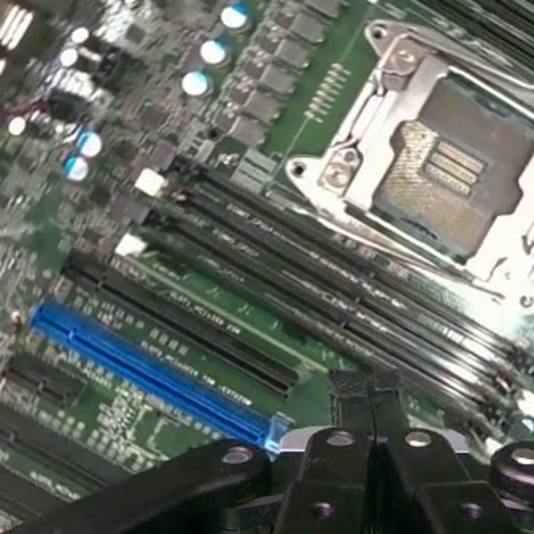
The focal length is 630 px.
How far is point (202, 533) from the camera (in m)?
0.093
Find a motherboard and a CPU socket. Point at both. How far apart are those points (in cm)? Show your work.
Motherboard: at (353, 123), depth: about 22.1 cm
CPU socket: at (453, 170), depth: about 22.3 cm
Difference in the image plane: about 3.9 cm
Depth difference = 22.3 - 22.1 = 0.2 cm
Straight-line distance = sqrt(difference in the image plane^2 + depth difference^2) = sqrt(3.9^2 + 0.2^2) = 3.9 cm
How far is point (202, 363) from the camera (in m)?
0.224
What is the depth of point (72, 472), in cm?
22.3
